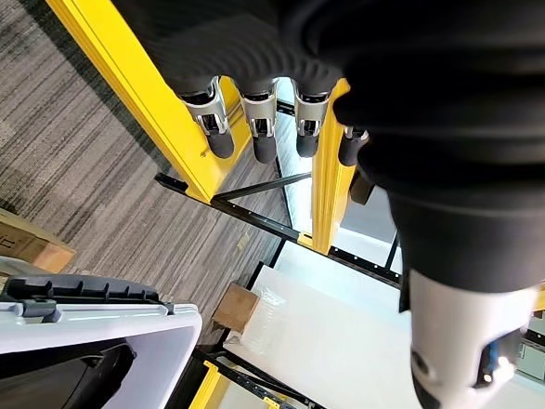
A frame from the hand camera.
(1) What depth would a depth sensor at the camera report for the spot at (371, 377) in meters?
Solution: approx. 1.67 m
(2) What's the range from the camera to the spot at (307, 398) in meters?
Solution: approx. 1.63 m
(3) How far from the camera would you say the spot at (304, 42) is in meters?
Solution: approx. 0.07 m
